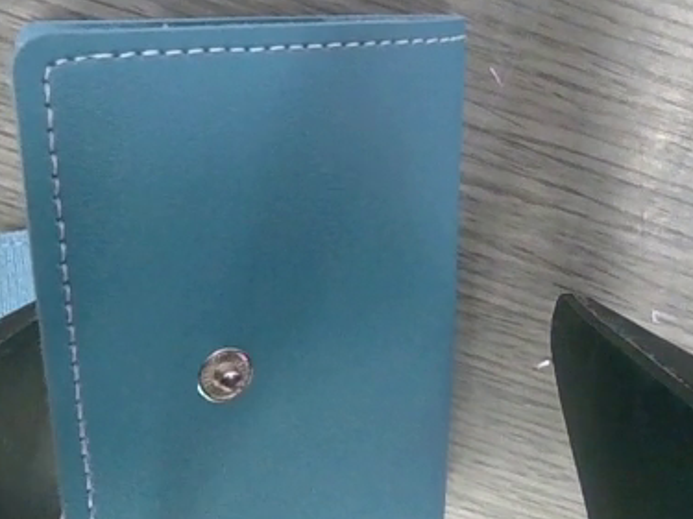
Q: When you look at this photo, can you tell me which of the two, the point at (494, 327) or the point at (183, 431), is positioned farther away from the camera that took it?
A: the point at (494, 327)
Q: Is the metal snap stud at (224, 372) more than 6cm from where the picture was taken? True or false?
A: true
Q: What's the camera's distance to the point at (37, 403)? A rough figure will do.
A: 12cm
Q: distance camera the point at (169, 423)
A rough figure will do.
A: 12cm
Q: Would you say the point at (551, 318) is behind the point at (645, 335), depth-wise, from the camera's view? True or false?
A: true
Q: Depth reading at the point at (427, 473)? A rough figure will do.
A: 15cm
